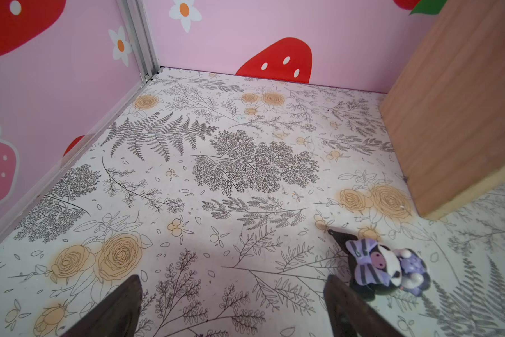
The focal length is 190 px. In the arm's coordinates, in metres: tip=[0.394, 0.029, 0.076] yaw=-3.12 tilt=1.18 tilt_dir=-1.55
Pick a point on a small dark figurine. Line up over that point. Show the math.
Small dark figurine: pixel (385, 270)
Going straight down, the gripper lands at: (233, 310)
Error right in the picture ~ 0.109 m
Error up in the picture ~ 0.017 m
Picture right, in the arm's axes = (cos(yaw), sin(yaw)) = (cos(-3.12), sin(-3.12)) = (-1.000, -0.022)
Picture up, in the arm's axes = (-sin(yaw), cos(yaw)) = (0.022, -1.000)
Move = error right * picture right + error up * picture up = 0.109 * (-1.000, -0.022) + 0.017 * (0.022, -1.000) = (-0.109, -0.019) m
New position = tip + move = (0.394, 0.029) + (-0.109, -0.019) = (0.285, 0.010) m
Length of the move = sqrt((-0.109)**2 + (-0.019)**2) = 0.111 m
Lined up before the move (within 0.02 m)? 0.111 >= 0.02, so no
